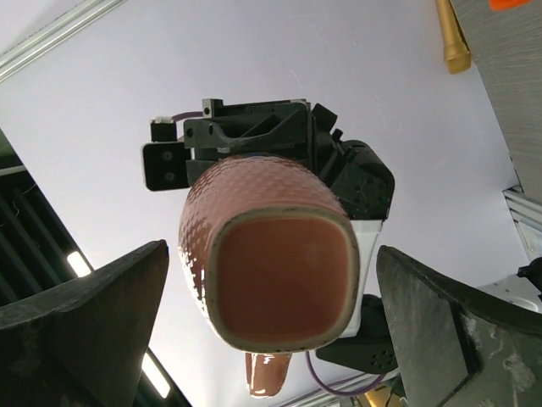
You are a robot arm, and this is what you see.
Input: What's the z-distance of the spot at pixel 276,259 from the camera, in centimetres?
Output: That's 11.4 cm.
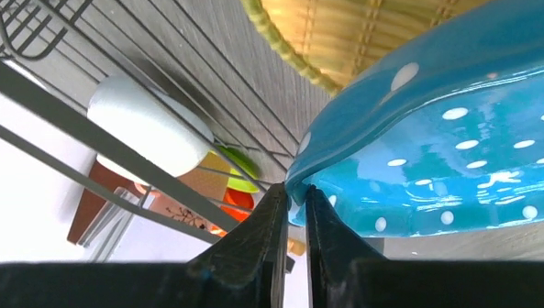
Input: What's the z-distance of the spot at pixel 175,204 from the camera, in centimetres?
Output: That's 48.4 cm.
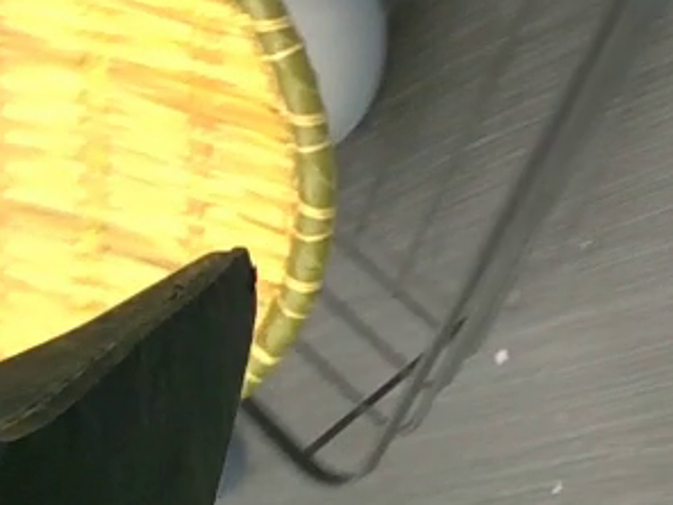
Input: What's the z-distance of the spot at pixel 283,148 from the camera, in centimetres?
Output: That's 22.4 cm.
